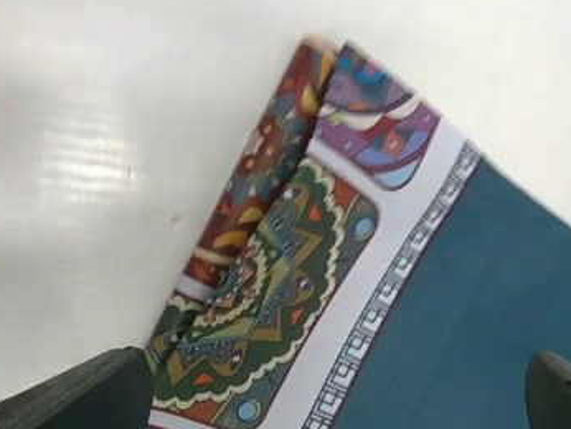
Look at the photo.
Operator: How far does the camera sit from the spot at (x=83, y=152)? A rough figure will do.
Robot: 0.22 metres from the camera.
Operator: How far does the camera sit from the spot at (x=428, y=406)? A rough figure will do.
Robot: 0.28 metres from the camera.
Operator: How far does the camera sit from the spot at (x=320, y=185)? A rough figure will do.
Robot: 0.25 metres from the camera.
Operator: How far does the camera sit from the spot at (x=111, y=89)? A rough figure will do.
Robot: 0.22 metres from the camera.
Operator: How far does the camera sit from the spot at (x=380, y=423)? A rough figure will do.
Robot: 0.27 metres from the camera.
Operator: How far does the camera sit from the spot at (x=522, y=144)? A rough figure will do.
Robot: 0.29 metres from the camera.
